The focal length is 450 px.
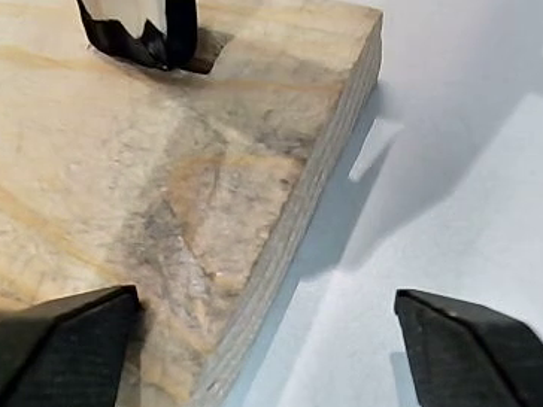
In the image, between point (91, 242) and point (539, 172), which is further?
point (539, 172)

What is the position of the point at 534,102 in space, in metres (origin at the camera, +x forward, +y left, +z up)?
(0.151, -0.083, 0.031)

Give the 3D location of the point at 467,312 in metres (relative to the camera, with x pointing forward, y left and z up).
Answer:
(0.078, -0.034, -0.019)

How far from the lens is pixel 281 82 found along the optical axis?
0.13 m

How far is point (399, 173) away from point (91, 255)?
9.4 centimetres

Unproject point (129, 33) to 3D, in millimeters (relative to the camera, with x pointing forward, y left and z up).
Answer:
(132, 39, 46)

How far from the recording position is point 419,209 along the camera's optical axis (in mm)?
138

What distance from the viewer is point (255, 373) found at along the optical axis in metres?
0.12

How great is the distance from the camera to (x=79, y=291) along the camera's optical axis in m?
0.10

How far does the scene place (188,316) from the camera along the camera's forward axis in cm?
9.4

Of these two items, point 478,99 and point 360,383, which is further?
point 478,99

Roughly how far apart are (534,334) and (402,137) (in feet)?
0.31

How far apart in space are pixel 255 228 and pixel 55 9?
10.7 cm

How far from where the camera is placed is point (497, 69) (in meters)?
0.16

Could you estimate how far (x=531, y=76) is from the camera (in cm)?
15.7

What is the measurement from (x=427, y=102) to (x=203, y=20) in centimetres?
7.6

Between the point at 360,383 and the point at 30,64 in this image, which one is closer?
the point at 360,383

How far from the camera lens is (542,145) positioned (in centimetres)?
14.4

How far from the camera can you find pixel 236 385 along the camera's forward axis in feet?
0.39

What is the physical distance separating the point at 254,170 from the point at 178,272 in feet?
0.11

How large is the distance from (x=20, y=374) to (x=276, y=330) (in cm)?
7.7
